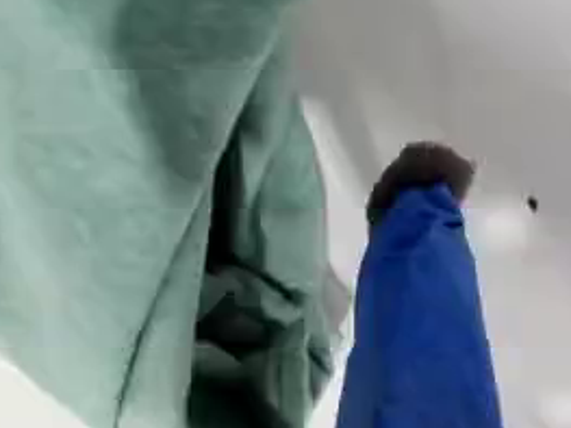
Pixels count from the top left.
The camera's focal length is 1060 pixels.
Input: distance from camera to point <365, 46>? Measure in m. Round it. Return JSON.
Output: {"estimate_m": 0.27}
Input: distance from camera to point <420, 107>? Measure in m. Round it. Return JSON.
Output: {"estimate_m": 0.27}
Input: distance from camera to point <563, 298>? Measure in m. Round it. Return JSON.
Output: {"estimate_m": 0.27}
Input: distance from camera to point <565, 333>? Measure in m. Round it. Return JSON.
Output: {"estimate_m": 0.27}
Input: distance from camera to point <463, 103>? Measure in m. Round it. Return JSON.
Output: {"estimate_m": 0.26}
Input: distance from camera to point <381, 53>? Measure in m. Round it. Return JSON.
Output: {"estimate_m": 0.27}
